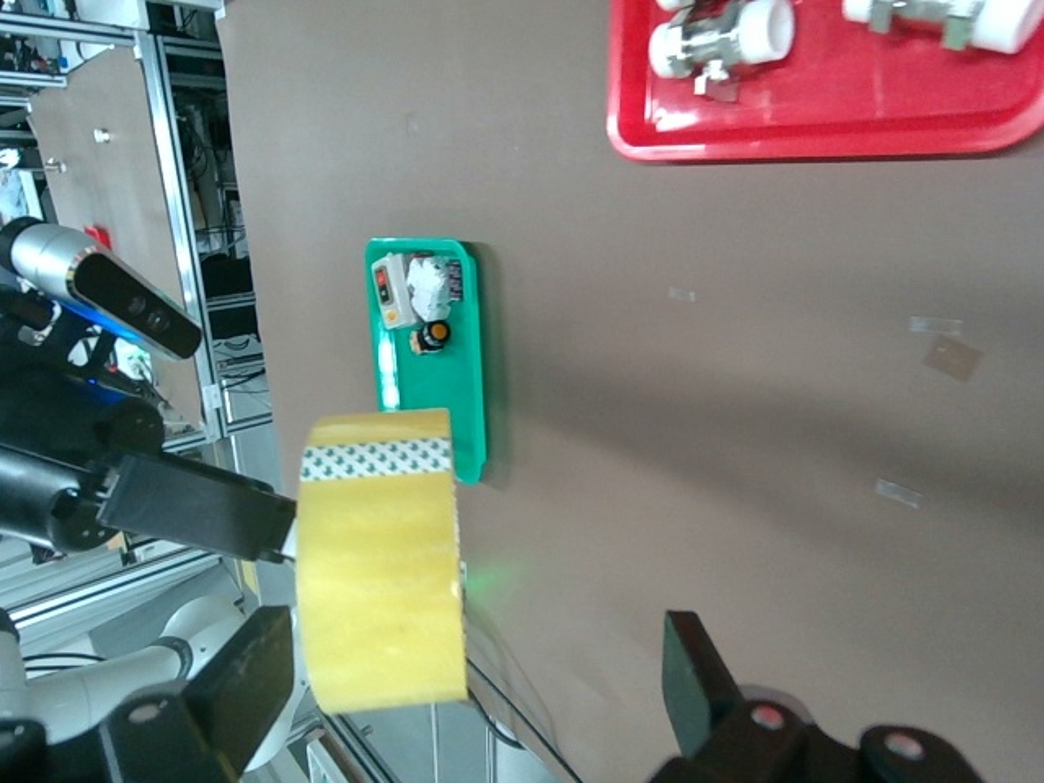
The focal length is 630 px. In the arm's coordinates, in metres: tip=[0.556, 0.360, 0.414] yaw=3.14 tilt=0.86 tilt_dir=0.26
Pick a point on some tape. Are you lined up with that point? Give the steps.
Tape: at (385, 563)
Spot straight below the gripper: (961, 350)
Gap right in the image ≈ -0.051 m
Gap up in the image ≈ -0.007 m
Image right, in the arm's axes = (cos(yaw), sin(yaw)) = (cos(3.14), sin(3.14)) = (-1.000, 0.002)
Image up, in the arm's axes = (-sin(yaw), cos(yaw)) = (-0.002, -1.000)
Move = gap right × image right + gap up × image up = -0.051 × (-1.000, 0.002) + (-0.007) × (-0.002, -1.000) = (0.051, 0.007) m
New position = tip + move = (0.556, 0.360) + (0.051, 0.007) = (0.607, 0.367) m
Length of the move = √(0.051² + 0.007²) = 0.051 m
Lined up (within 0.02 m)? 0.051 ≥ 0.02, so no
